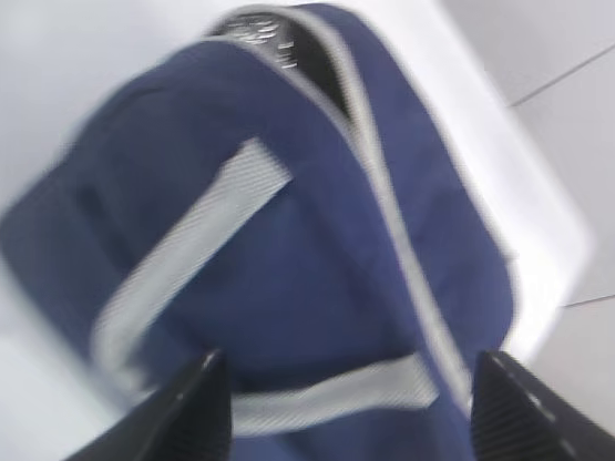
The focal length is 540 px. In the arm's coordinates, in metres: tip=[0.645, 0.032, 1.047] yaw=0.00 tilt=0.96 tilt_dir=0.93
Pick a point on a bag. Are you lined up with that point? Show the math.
Bag: pixel (262, 205)
Spot straight below the gripper: (49, 424)
Error right in the image ~ 0.005 m
Error up in the image ~ 0.064 m
Image right, in the arm's axes = (cos(yaw), sin(yaw)) = (cos(0.00), sin(0.00)) = (1.000, 0.000)
Image up, in the arm's axes = (-sin(yaw), cos(yaw)) = (0.000, 1.000)
Move = error right * image right + error up * image up = 0.005 * (1.000, 0.000) + 0.064 * (0.000, 1.000) = (0.005, 0.064) m
New position = tip + move = (0.645, 0.032) + (0.005, 0.064) = (0.650, 0.096) m
Length of the move = sqrt(0.005**2 + 0.064**2) = 0.064 m
Lined up (within 0.02 m)? 0.064 >= 0.02, so no
